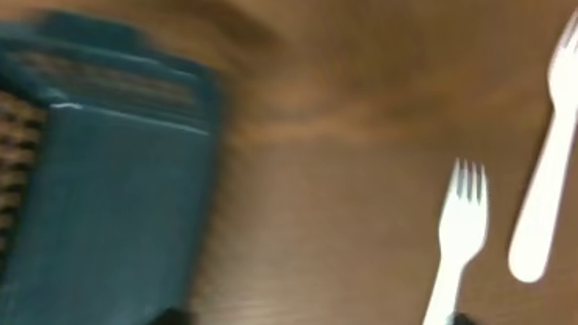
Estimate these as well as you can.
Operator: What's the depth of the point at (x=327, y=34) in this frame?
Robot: That's 31.6 centimeters.
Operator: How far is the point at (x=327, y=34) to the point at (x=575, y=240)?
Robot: Close to 19.6 centimeters.
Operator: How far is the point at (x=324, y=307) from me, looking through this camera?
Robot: Approximately 29.3 centimeters.
